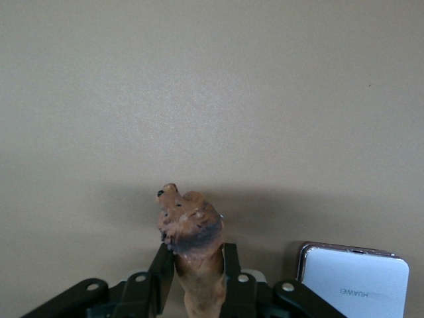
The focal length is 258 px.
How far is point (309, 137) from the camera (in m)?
0.195
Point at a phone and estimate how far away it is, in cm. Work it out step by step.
Location: (354, 283)
Opposite edges: (301, 278), (407, 289)
Size in pixels = √((407 − 301)² + (289 − 278)²) = 107 px
Physical size ≈ 7.8 cm
Distance = focal length × physical size ÷ size in pixels = 258 × 7.8 ÷ 107 = 18.8 cm
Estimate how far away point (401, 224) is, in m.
0.197
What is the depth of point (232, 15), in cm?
19.3
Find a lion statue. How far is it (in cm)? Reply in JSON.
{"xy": [192, 226], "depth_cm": 12.8}
